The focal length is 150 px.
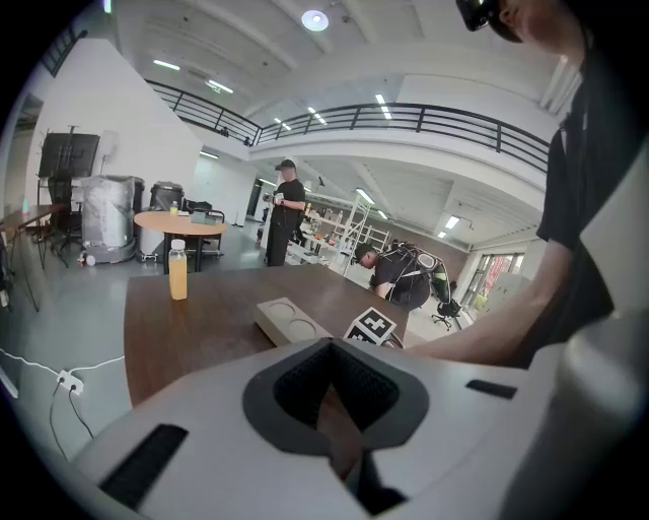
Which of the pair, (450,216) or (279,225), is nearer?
(279,225)

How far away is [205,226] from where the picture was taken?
131.1cm

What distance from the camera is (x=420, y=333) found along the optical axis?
2.577 metres

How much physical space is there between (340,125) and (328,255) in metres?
2.908

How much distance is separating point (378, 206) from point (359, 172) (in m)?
2.124

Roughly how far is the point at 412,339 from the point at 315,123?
5.075 metres

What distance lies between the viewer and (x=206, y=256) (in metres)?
2.203

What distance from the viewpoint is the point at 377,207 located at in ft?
16.578

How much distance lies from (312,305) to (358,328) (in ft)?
1.444

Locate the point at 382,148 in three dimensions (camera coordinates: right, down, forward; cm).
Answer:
(87.7, -176.2, 203.3)

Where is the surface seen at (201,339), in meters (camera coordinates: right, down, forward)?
(-0.326, 0.206, 0.304)

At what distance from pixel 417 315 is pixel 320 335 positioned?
3.995 m

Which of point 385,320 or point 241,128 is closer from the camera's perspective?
point 385,320

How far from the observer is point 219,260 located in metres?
2.283

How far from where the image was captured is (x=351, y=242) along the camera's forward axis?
3138mm

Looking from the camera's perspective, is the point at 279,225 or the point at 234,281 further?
the point at 279,225

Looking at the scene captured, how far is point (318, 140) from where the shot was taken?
2634 mm

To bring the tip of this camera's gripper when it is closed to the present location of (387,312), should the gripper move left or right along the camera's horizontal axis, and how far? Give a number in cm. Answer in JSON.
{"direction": "right", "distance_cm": 35.8}

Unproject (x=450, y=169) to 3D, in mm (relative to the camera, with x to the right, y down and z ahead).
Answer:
(1639, -1211, 1528)

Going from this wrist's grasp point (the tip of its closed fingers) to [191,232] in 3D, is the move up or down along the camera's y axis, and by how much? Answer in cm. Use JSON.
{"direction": "up", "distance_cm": 29.7}

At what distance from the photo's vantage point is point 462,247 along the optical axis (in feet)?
14.296

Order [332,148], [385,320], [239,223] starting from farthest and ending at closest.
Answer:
[239,223]
[332,148]
[385,320]

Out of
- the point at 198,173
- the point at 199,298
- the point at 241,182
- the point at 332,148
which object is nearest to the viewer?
the point at 199,298

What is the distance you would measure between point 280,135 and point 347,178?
2477mm

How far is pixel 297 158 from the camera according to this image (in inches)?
128.88

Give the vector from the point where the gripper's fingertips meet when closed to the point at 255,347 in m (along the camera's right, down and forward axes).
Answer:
(-0.204, 0.185, 0.251)

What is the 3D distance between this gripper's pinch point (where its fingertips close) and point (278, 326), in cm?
33.5
